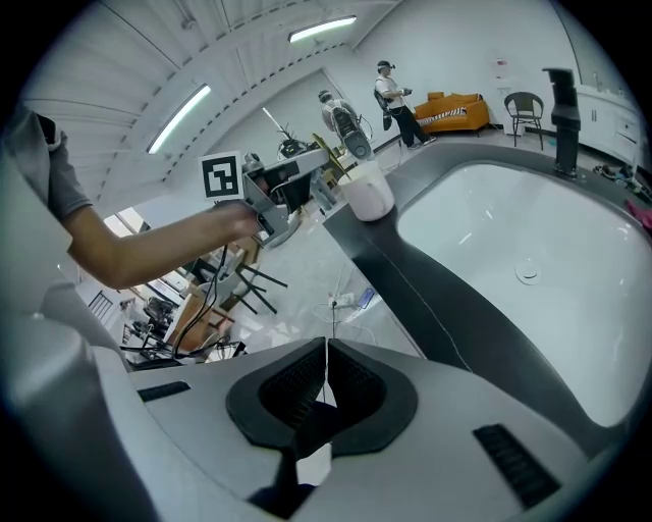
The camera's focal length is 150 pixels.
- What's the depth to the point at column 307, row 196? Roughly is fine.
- It's 0.26 meters away.
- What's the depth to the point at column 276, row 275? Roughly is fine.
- It's 2.03 meters away.
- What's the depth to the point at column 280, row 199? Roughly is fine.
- It's 0.23 meters away.
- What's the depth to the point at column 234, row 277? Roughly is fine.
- It's 1.26 meters away.
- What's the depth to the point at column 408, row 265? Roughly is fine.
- It's 0.19 meters away.
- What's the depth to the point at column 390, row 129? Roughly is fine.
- It's 3.05 meters away.
